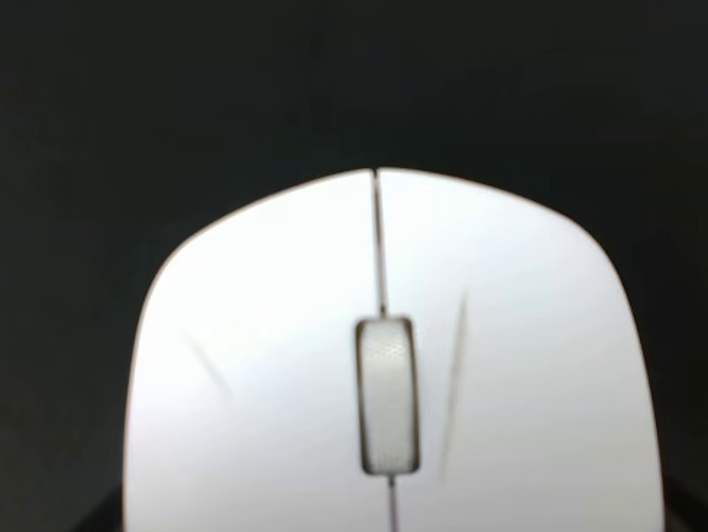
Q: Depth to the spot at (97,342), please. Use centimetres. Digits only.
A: 15.1
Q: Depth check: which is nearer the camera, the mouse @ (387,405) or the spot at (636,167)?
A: mouse @ (387,405)
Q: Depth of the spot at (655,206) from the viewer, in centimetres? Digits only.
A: 14.4
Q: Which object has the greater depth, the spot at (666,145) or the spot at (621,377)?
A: spot at (666,145)
